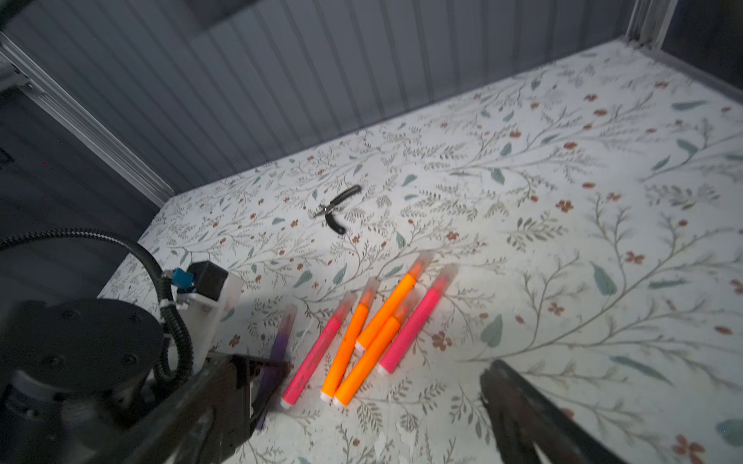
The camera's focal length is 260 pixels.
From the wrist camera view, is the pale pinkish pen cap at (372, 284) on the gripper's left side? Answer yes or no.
No
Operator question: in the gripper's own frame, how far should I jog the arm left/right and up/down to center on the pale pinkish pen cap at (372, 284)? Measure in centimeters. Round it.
Right 2 cm, down 12 cm
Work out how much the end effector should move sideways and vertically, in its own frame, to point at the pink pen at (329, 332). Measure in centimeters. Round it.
Left 3 cm, down 15 cm
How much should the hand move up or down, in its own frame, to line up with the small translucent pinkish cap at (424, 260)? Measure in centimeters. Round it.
Down 9 cm
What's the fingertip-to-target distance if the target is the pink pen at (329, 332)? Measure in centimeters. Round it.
22 cm
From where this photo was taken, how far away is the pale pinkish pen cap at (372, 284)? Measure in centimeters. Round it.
33 cm
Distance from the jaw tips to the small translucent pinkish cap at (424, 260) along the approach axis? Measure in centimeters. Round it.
21 cm
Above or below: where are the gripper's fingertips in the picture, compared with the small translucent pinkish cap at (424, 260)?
Below
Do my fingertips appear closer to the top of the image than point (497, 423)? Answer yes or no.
Yes
